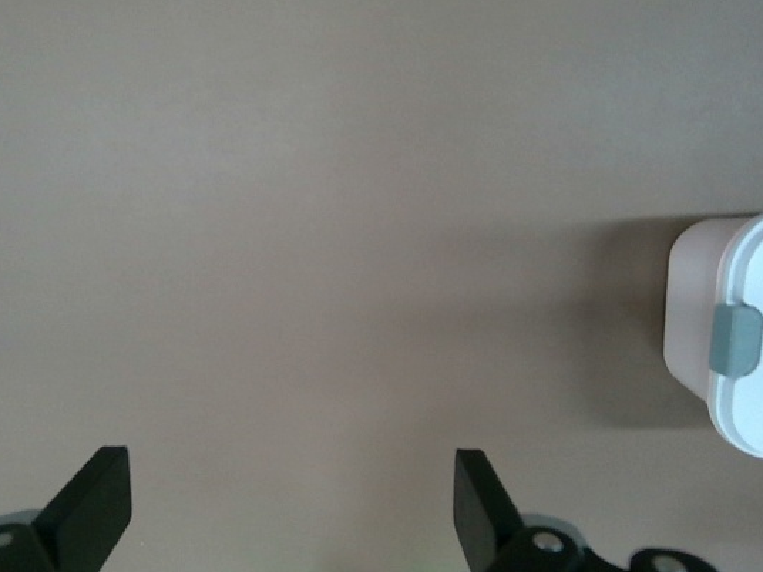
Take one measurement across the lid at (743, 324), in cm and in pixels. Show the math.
Physical size ≈ 20.9 cm
Edge pixels: (743, 228), (743, 450)
Size in pixels = 450 − 228 = 222 px
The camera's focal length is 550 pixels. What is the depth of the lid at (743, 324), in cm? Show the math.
Depth = focal length × physical size / size in pixels = 550 × 20.9 / 222 = 51.8 cm
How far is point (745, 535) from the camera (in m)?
0.689
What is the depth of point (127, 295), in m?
0.681
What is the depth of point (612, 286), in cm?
64.6
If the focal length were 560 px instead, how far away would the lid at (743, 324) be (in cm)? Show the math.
Depth = focal length × physical size / size in pixels = 560 × 20.9 / 222 = 52.7 cm
